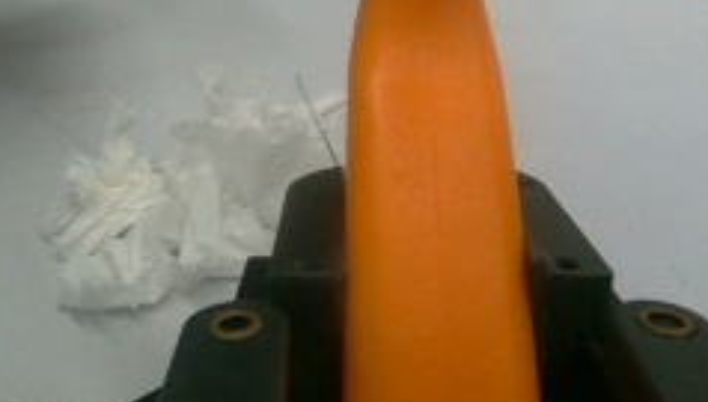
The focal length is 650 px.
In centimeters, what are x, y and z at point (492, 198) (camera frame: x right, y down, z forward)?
(1.8, 0.0, 8.2)

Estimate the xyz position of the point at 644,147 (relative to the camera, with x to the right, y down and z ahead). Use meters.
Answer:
(0.127, -0.024, 0.283)

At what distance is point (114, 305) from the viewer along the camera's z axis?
0.805 feet

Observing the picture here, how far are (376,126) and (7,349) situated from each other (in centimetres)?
20.9

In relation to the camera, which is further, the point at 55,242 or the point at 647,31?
the point at 647,31

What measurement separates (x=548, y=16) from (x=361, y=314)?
1.118ft

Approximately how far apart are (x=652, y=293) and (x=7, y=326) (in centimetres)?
23.7

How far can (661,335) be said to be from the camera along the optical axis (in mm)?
69

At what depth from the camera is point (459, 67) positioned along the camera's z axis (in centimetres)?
9.1

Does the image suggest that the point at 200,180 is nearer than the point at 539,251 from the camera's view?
No

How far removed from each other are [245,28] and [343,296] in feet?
1.164

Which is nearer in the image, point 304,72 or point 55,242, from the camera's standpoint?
point 55,242

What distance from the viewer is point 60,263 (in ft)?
0.872

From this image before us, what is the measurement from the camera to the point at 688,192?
10.22 inches

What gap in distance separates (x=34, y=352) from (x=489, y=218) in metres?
0.210

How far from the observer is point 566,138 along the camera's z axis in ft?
0.961

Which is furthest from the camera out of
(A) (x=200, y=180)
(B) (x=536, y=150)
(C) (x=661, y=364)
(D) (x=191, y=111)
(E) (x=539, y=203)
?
(D) (x=191, y=111)

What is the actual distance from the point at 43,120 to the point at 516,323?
0.337 metres

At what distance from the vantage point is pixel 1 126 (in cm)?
35.1

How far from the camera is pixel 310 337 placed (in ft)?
0.257

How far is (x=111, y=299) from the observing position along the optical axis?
24.5cm

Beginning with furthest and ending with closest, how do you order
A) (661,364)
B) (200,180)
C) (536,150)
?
(536,150) > (200,180) > (661,364)

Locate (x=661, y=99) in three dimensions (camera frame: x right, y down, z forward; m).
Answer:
(0.146, -0.048, 0.306)
